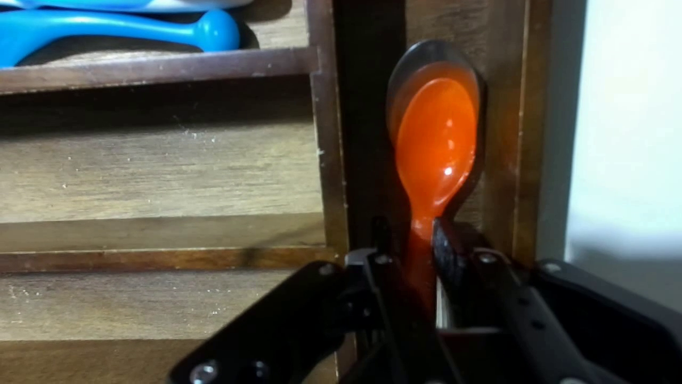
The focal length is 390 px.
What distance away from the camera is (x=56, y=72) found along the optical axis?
0.138 metres

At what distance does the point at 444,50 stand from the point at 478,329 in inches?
4.38

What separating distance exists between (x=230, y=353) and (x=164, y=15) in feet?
0.474

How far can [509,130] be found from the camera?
0.142 m

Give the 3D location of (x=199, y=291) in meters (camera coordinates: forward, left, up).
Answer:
(0.207, 0.076, -0.051)

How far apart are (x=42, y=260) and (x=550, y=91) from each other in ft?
0.747

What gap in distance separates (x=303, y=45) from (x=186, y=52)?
51 mm

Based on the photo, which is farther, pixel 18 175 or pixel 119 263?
pixel 18 175

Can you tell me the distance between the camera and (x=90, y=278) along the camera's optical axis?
209 millimetres

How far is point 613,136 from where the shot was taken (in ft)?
0.585

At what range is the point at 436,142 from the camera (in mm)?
158

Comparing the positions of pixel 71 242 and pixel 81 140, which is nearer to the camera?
pixel 71 242

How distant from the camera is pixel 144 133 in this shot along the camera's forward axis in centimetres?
18.6

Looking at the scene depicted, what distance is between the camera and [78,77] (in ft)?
0.451

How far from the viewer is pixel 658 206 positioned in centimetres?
18.5

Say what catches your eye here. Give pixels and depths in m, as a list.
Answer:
- orange spoon (437, 144): 0.158 m
- wooden utensil holder (525, 134): 0.133 m
- grey spoon (429, 49): 0.160 m

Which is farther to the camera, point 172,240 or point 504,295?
point 172,240

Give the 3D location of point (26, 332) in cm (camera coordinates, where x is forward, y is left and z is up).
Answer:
(22.2, 18.0, -7.8)
